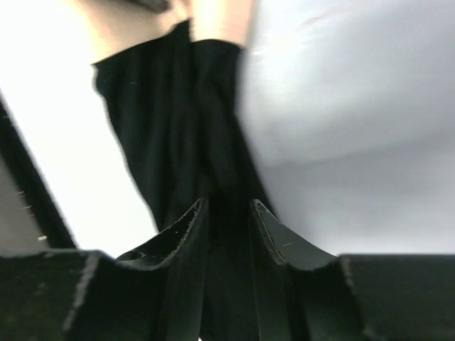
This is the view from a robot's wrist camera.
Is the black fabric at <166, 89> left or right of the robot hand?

left

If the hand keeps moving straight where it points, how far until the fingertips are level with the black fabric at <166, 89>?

around 4.3 cm

